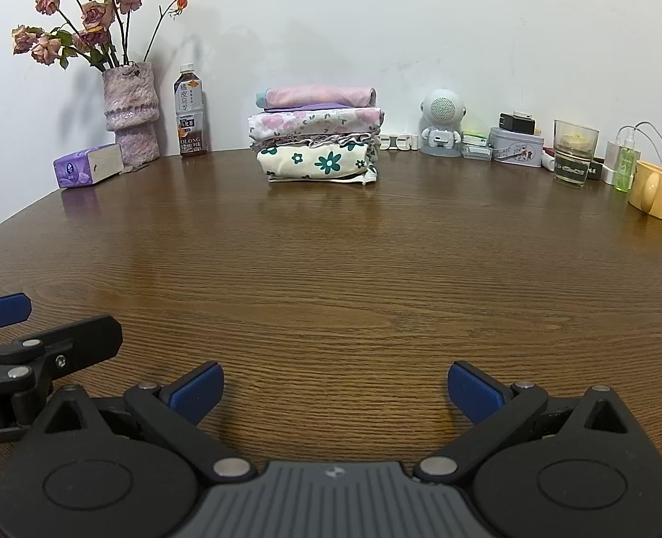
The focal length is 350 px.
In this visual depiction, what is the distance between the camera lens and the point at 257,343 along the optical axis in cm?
19.5

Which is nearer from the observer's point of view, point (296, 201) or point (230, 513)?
point (230, 513)

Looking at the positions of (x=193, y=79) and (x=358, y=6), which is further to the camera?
(x=193, y=79)

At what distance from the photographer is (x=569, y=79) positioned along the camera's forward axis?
549mm

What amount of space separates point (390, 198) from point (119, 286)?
300 millimetres

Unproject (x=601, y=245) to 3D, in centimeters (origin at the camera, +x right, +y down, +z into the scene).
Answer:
(29.0, -2.8, 29.8)

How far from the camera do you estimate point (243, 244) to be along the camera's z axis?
1.004ft

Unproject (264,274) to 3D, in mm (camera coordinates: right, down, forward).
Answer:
(-50, 4, 261)

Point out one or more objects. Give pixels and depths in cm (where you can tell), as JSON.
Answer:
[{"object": "white robot-shaped speaker", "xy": [442, 122], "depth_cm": 60.9}, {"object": "glass", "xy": [574, 153]}, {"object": "yellow mug", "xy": [655, 189]}, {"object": "brown wooden table", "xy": [347, 262], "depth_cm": 27.4}]

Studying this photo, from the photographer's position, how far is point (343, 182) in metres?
0.459

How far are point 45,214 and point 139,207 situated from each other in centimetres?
23.8

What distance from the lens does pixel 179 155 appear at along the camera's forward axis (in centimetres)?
73.6

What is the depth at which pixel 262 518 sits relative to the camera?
4.2cm

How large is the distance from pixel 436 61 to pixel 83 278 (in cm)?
69.6

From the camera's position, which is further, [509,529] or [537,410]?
[537,410]

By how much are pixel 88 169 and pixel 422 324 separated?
2.218 ft

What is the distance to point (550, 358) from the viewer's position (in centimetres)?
17.1

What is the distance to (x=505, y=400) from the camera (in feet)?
0.284
